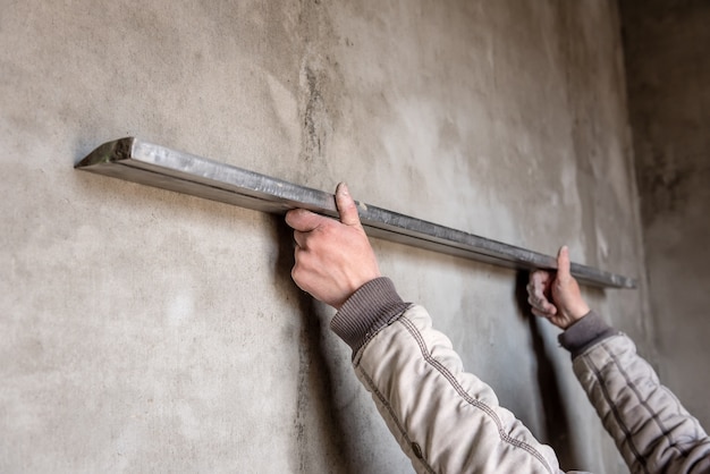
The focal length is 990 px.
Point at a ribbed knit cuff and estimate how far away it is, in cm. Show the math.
Location: (368, 312)
Edge pixels: (338, 336), (394, 287)
Span in the image = √((394 − 338)² + (336 − 287)²) = 74 px
Actual span ≈ 9.3 cm
Depth = focal length × actual span / span in the image = 990 × 9.3 / 74 = 124.4 cm
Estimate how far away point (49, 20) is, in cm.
110.3
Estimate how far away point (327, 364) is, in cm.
134.9
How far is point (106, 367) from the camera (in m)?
1.10
